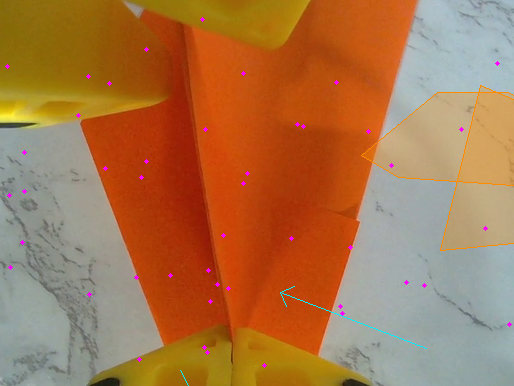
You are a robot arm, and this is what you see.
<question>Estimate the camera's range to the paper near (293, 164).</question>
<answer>11.3 centimetres</answer>
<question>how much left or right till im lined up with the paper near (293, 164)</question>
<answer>1.9 centimetres right</answer>
